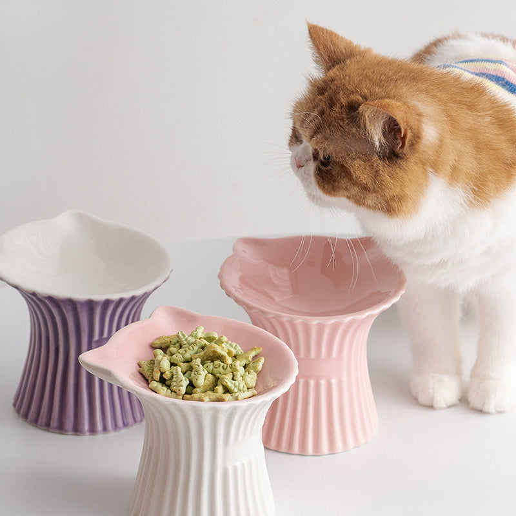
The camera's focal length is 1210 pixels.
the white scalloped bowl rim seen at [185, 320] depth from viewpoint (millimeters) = 802
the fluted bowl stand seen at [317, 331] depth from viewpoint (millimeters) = 819
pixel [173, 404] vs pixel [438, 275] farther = pixel [438, 275]
